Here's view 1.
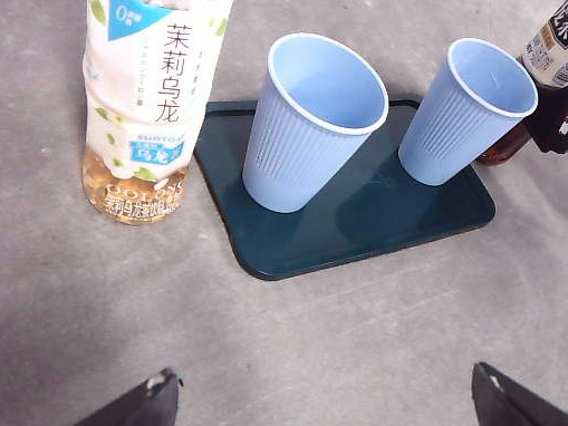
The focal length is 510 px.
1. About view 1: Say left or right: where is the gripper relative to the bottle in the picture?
right
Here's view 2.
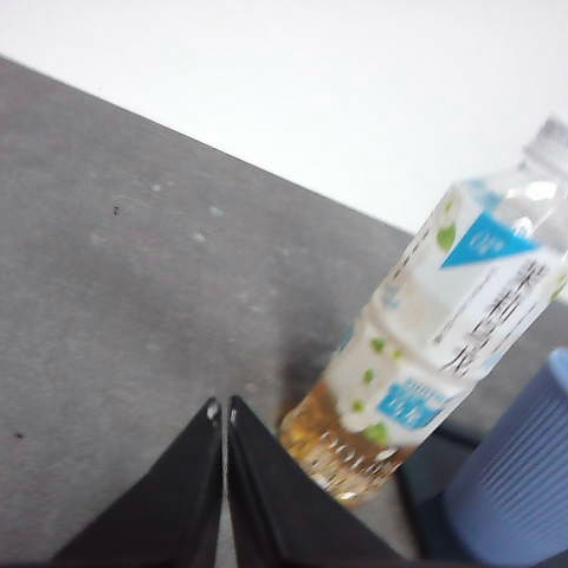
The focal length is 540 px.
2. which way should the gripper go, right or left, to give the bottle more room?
left
